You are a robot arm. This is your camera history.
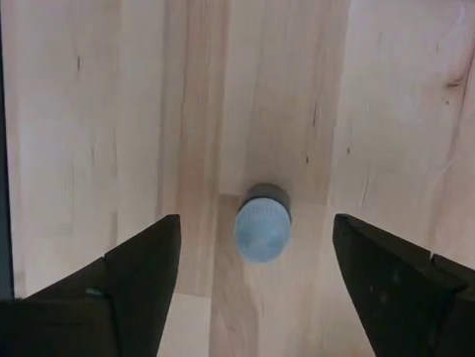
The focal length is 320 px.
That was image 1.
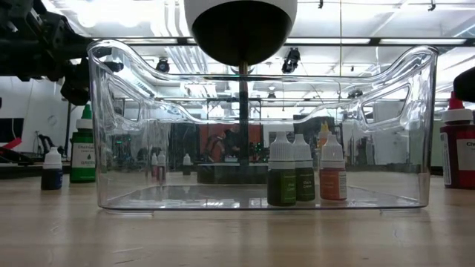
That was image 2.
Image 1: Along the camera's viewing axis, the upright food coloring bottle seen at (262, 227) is 0.094 meters out.
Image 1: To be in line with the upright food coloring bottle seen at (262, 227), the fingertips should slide 0.002 meters left.
